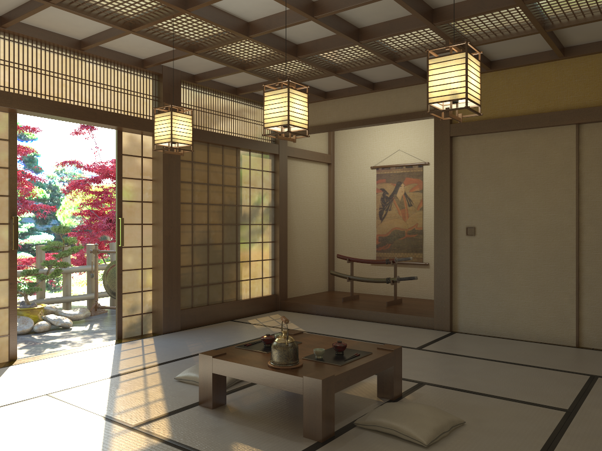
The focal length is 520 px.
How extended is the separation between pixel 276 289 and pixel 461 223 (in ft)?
9.26

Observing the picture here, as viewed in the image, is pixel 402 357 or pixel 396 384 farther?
pixel 402 357

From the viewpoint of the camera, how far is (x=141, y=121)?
5570 mm

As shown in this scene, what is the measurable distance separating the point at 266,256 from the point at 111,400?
391 cm

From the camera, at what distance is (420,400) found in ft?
11.8

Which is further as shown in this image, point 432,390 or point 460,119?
point 432,390

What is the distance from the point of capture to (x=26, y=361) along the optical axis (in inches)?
183

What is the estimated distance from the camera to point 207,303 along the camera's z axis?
6.45m

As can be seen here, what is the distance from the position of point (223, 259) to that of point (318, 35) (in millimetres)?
3029

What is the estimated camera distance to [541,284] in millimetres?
5421

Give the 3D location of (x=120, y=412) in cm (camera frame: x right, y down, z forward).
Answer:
(-116, 121, 336)

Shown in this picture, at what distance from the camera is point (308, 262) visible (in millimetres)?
8112

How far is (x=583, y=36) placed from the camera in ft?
16.1

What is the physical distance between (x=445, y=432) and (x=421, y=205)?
499 centimetres

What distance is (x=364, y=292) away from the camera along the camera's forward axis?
823 cm

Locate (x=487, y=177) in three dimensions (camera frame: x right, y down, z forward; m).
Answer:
(2.06, -0.53, 5.75)

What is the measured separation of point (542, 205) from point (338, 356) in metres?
3.21

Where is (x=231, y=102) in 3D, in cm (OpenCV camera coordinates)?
(-91, -160, 678)

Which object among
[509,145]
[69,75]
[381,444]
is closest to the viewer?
[381,444]

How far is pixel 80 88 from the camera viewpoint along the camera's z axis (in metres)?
5.11

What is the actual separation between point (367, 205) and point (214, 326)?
3.26 m

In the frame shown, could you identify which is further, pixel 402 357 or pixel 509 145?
pixel 509 145

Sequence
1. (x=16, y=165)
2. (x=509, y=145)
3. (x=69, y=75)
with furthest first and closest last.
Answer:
(x=509, y=145)
(x=69, y=75)
(x=16, y=165)
